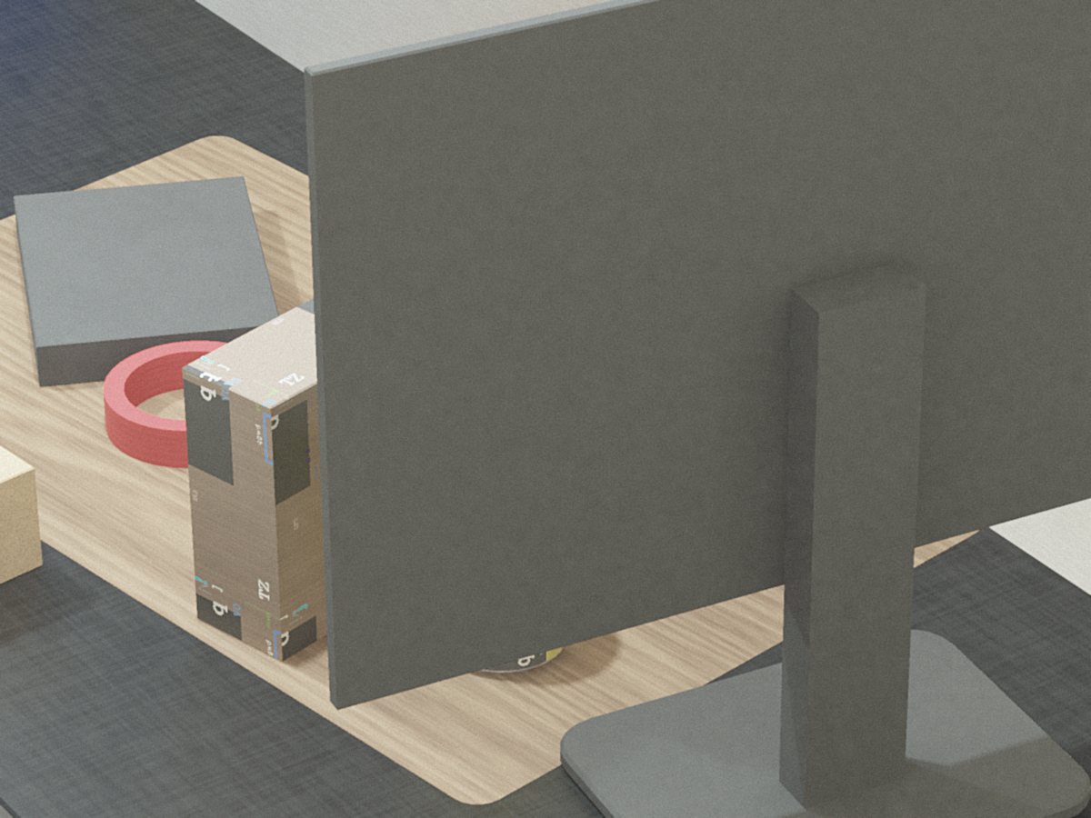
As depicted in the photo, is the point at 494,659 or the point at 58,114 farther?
the point at 58,114

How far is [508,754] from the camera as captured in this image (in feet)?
6.701

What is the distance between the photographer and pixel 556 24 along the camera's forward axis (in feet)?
5.731

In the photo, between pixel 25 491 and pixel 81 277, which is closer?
pixel 25 491

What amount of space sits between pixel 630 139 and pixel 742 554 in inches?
9.28

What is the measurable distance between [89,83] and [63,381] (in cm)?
39.0

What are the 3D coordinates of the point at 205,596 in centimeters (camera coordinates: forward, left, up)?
(213.5, 17.4, -9.6)

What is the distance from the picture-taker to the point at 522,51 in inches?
68.70

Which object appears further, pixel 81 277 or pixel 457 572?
pixel 81 277

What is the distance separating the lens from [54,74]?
8.871 feet

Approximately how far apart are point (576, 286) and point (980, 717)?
1.215ft

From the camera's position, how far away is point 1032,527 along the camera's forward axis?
137.53 inches

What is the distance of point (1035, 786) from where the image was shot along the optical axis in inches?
78.71

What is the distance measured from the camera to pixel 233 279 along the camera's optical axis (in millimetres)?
2405

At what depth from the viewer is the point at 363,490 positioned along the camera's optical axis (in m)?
1.813

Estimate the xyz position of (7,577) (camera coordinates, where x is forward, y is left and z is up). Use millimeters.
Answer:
(2180, 281, -88)

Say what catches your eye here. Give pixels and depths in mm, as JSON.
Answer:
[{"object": "box", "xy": [138, 272], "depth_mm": 2414}]

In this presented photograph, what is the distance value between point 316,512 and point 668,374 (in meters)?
0.296
